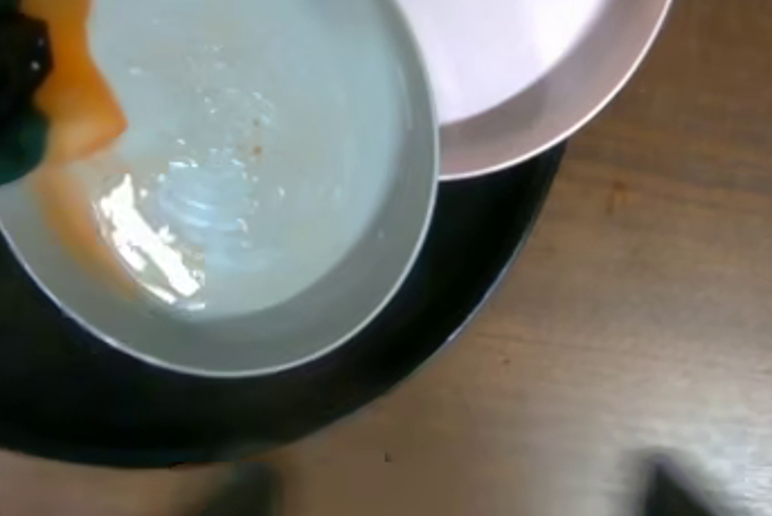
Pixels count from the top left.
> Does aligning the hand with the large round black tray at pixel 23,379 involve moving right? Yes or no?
no
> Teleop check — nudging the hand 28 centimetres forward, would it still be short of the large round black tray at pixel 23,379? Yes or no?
no
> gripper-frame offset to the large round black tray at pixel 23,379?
left 18.9 centimetres, down 12.7 centimetres, forward 18.8 centimetres
